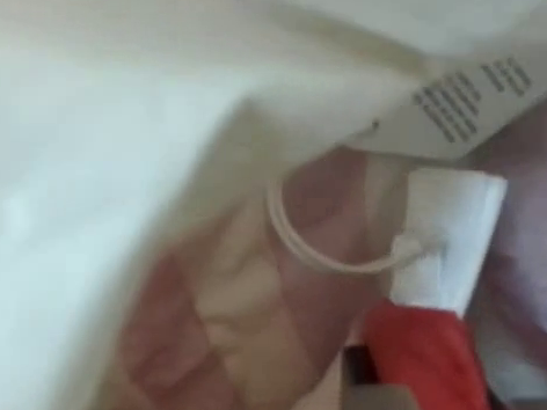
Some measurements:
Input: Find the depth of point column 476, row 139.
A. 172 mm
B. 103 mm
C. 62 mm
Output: A. 172 mm
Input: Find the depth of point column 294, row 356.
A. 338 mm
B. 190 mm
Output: B. 190 mm
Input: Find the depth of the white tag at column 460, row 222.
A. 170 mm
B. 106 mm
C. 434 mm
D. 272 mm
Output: A. 170 mm
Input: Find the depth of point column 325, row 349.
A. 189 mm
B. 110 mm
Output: A. 189 mm
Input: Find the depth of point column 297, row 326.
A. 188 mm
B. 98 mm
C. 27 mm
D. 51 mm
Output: A. 188 mm
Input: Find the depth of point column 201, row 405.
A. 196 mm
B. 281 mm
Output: A. 196 mm
